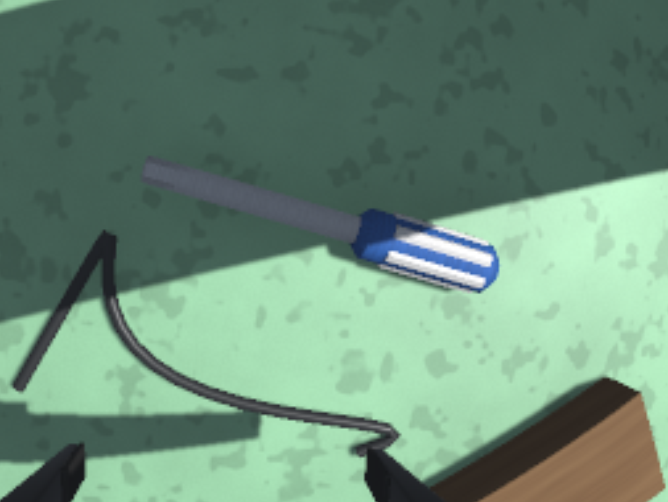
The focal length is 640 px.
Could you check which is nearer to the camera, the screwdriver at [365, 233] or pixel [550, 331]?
screwdriver at [365, 233]
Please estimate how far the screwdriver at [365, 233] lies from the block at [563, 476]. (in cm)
10.7
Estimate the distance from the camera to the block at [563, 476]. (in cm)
19.9
